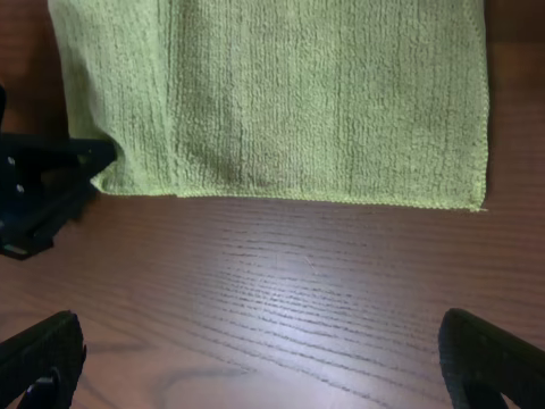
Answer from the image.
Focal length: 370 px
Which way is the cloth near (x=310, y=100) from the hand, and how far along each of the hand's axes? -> right by 0.030m, up by 0.038m, forward by 0.140m
